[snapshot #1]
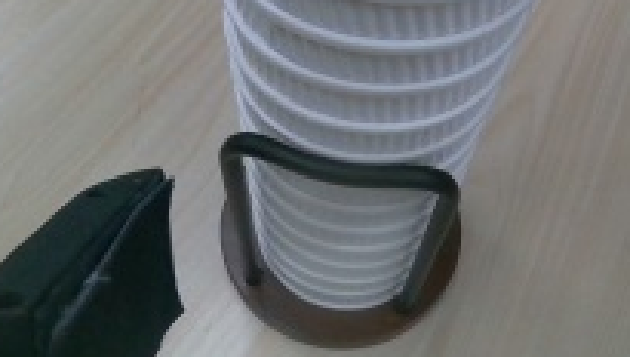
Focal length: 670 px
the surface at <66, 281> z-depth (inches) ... 3.0
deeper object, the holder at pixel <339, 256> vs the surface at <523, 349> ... surface at <523, 349>
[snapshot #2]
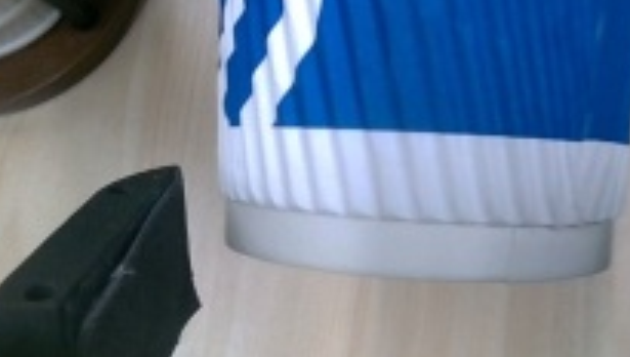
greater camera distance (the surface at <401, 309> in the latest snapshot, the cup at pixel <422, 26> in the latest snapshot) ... surface at <401, 309> in the latest snapshot
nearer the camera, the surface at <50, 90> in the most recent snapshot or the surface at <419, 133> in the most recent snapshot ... surface at <419, 133> in the most recent snapshot
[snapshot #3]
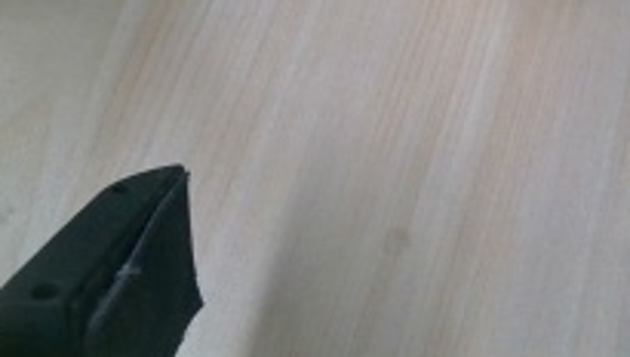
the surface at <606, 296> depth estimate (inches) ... 5.6
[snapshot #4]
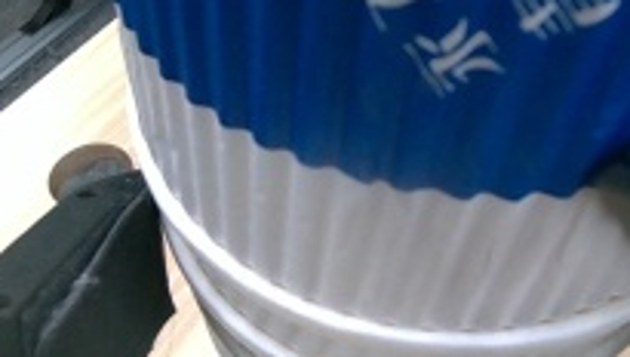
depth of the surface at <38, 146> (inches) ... 16.8
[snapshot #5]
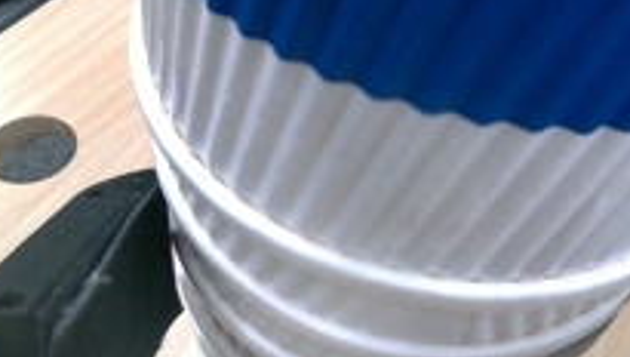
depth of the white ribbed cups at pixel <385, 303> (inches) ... 2.5
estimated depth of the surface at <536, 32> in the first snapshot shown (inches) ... 14.9
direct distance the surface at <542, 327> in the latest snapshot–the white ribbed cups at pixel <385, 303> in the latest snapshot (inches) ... 0.7
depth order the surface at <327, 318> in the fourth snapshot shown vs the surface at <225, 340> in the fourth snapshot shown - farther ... surface at <225, 340> in the fourth snapshot shown
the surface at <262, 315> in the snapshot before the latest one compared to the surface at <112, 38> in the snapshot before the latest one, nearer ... surface at <262, 315> in the snapshot before the latest one
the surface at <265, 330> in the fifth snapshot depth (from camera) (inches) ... 3.0
